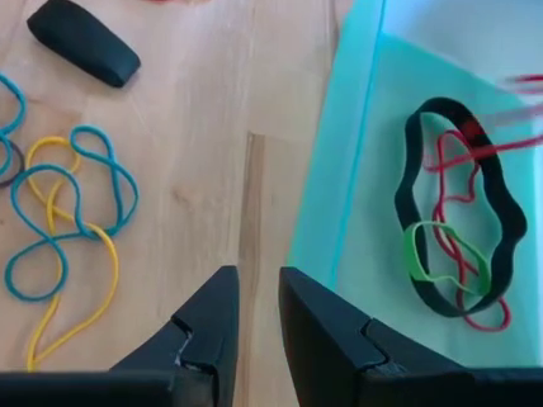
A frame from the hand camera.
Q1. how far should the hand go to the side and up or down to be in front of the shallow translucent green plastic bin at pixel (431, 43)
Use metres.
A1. Right 0.138 m; up 0.070 m.

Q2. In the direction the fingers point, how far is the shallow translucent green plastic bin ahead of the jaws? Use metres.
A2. About 0.232 m.

